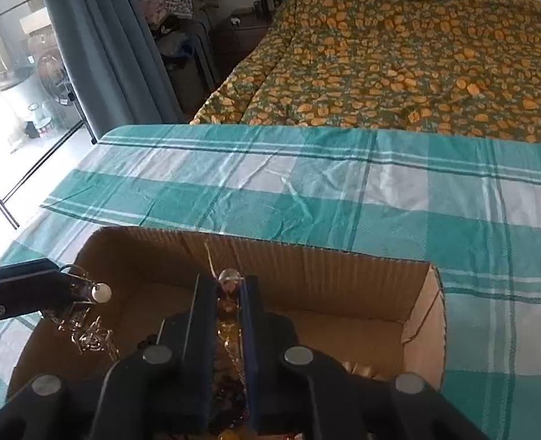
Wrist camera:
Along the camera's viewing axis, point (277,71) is 4.5 ft out.
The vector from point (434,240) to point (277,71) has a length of 3.9 ft.
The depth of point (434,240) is 1.2 ft.
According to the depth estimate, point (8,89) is 7.0 ft from the camera.
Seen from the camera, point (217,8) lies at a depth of 6.8 ft.
